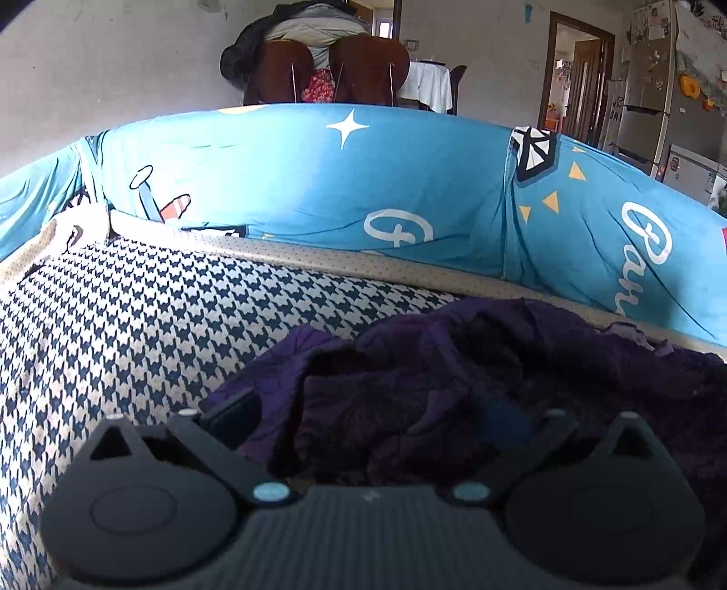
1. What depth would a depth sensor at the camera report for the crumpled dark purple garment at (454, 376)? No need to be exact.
15 centimeters.
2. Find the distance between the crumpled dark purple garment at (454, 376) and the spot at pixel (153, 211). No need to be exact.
51 centimeters.
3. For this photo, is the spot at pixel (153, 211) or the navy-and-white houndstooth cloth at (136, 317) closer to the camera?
The navy-and-white houndstooth cloth at (136, 317).
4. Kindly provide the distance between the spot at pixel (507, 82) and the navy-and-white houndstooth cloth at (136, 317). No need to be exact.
403 centimeters.
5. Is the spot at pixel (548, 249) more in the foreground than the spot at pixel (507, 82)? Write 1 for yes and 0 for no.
1
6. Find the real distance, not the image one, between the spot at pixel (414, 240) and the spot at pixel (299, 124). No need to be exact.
19 centimeters.
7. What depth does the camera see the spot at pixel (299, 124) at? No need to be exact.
34 centimeters.
